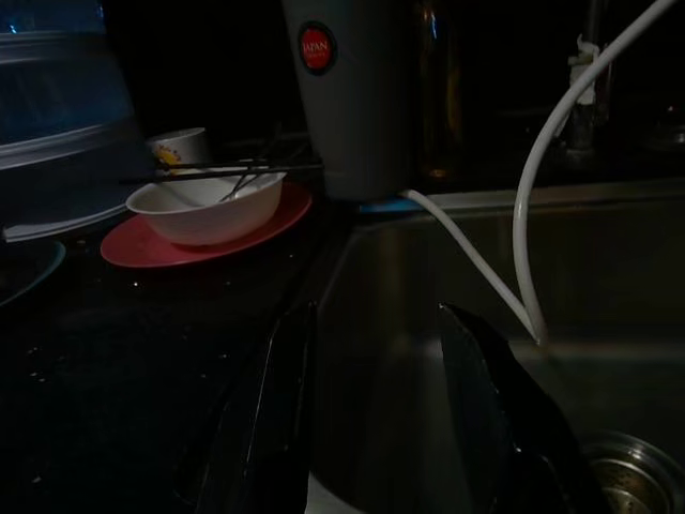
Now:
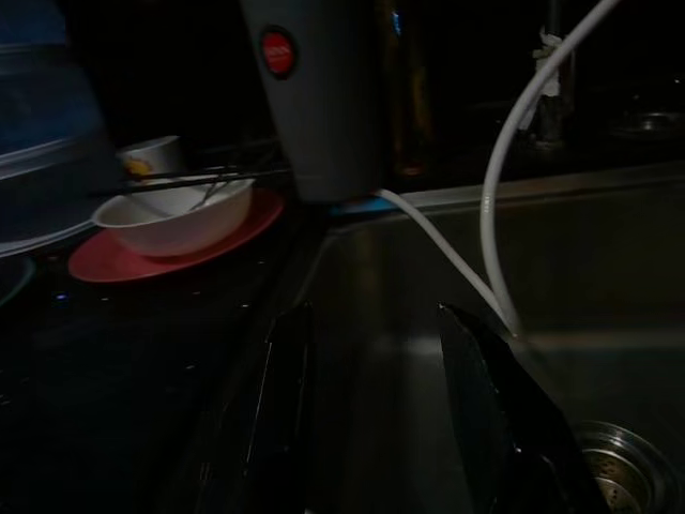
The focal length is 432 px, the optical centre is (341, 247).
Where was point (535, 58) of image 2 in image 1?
[571, 65]
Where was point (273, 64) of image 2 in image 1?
[310, 60]
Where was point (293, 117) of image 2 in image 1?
[327, 113]
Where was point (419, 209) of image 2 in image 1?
[445, 211]
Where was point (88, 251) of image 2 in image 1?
[118, 236]
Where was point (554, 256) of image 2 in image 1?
[579, 265]
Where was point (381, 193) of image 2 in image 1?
[408, 193]
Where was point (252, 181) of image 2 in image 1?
[282, 175]
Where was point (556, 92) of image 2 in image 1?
[591, 101]
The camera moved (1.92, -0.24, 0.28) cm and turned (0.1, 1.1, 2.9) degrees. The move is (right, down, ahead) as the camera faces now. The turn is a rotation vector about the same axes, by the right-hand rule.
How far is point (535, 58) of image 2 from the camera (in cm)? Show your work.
In image 1: (571, 65)
Lens distortion: small
With the camera's turn undone = (571, 65) rotated by (-0.1, -1.1, -2.9) degrees = (551, 57)
Parallax in x = 551 − 535 = 16 px
Pixels from centre = 551 − 341 = 210 px
Depth = (focal length × move right − pixels from centre × move ahead) / parallax = (432 × 1.92 − 210 × 0.28) / 16 = (829.44 − 58.8) / 16 = 770.64 / 16 = 48.2 cm
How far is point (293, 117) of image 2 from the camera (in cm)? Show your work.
In image 1: (327, 113)
Lens distortion: small
With the camera's turn undone = (327, 113) rotated by (-0.1, -1.1, -2.9) degrees = (312, 115)
Parallax in x = 312 − 293 = 19 px
Pixels from centre = 312 − 341 = -29 px
Depth = (focal length × move right − pixels from centre × move ahead) / parallax = (432 × 1.92 − (-29) × 0.28) / 19 = (829.44 − (-8.12)) / 19 = 837.56 / 19 = 44.1 cm
